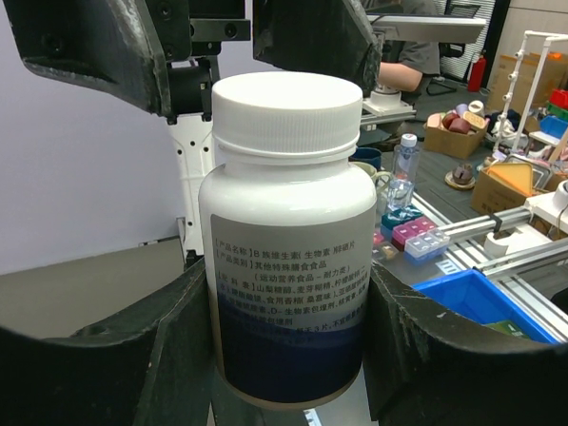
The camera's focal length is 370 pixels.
The camera sees the white bottle @ (285, 242) at a depth of nine centimetres.
The depth of pixel (11, 211) is seventy-four centimetres.
Of pixel (453, 233) and pixel (391, 319), the more remote from the camera is pixel (453, 233).
